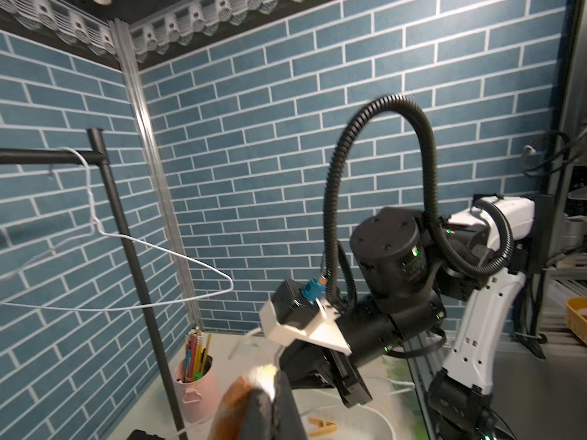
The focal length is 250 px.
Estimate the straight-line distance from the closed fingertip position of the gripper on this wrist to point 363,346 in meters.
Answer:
0.18

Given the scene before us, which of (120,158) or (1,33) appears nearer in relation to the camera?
(1,33)

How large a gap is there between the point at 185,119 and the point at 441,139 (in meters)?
0.69

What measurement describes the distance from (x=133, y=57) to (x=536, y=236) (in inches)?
39.92

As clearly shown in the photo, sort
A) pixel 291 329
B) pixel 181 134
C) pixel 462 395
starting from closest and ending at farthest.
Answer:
pixel 291 329
pixel 462 395
pixel 181 134

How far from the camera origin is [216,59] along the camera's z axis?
26.61 inches

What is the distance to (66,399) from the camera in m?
0.47

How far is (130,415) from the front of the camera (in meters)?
0.56

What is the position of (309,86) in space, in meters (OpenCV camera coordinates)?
(0.037, -0.314, 0.651)

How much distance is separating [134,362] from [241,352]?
311mm

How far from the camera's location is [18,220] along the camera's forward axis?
17.12 inches

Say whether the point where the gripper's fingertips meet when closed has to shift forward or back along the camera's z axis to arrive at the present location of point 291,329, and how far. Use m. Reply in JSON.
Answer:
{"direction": "forward", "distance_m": 0.113}

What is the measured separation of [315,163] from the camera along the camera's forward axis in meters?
0.70

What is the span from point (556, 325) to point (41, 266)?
4.250ft

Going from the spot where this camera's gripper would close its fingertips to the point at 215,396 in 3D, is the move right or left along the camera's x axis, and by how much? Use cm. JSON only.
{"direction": "left", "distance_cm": 17.9}

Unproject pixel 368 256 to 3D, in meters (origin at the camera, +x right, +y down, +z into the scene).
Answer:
(0.065, 0.032, 0.224)

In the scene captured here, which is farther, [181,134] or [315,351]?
[181,134]

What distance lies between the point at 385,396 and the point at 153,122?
3.133 ft

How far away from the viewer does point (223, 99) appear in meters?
0.70

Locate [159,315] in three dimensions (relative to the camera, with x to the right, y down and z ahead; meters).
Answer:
(-0.442, 0.296, 0.759)

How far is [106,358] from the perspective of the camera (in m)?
0.57

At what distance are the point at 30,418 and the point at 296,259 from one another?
0.68 m

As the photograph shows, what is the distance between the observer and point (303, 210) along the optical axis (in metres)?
0.74

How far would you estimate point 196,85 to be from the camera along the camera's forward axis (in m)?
0.70

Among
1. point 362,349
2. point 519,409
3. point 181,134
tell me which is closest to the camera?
point 362,349

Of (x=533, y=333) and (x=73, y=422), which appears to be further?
(x=533, y=333)

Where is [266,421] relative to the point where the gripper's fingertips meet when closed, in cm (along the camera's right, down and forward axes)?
(0.1, -0.4, -2.7)
